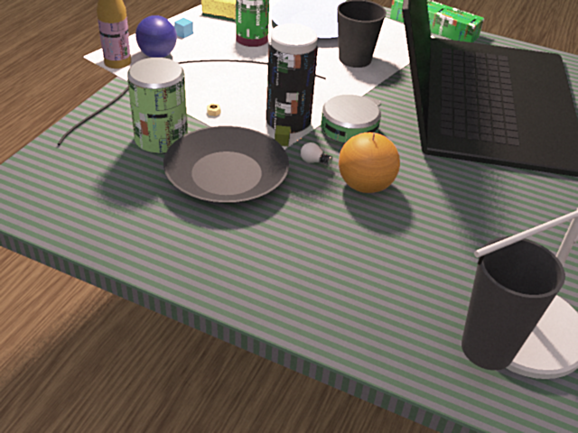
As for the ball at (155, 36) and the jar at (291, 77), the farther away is the ball.
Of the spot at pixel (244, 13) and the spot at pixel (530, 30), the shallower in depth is the spot at pixel (244, 13).
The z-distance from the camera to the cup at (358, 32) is 107.9 cm.
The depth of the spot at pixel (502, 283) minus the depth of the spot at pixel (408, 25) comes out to -21.7 cm.
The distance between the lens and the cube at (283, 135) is 94.6 cm.
